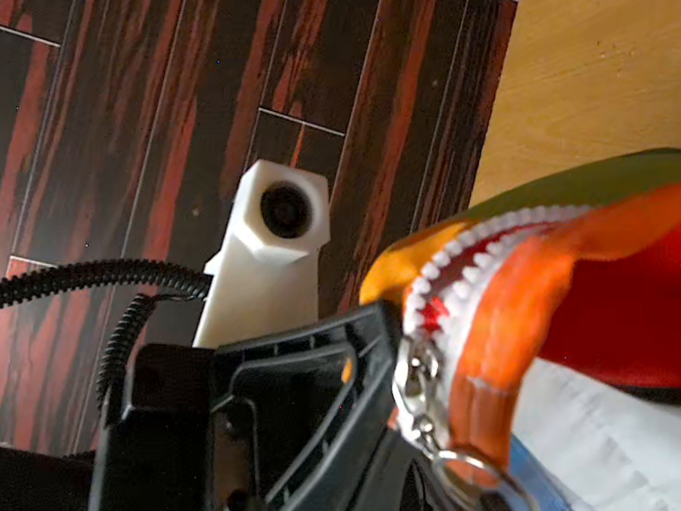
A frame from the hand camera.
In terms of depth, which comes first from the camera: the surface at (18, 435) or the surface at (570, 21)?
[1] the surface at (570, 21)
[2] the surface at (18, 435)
1
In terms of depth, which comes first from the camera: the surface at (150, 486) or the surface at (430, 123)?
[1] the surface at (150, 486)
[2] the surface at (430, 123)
1
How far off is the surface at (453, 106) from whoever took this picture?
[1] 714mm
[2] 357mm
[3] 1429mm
1
